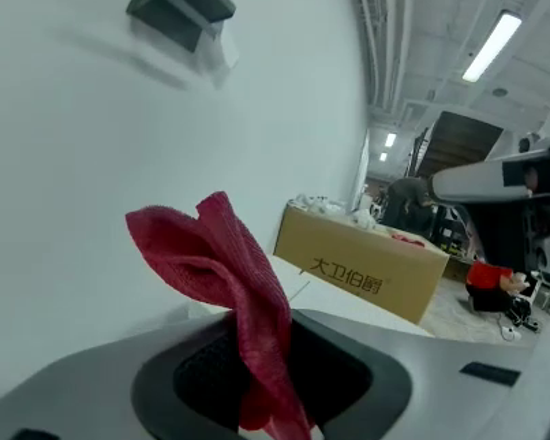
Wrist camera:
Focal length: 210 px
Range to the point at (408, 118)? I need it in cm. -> The camera is 309.8 centimeters from the point at (408, 118).
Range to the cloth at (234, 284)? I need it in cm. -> The camera is 8.6 centimeters from the cloth at (234, 284).
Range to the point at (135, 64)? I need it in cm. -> The camera is 24.5 centimeters from the point at (135, 64).
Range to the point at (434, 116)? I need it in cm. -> The camera is 274.6 centimeters from the point at (434, 116).
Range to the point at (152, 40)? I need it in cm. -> The camera is 24.7 centimeters from the point at (152, 40).
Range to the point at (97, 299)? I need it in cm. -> The camera is 30.4 centimeters from the point at (97, 299).
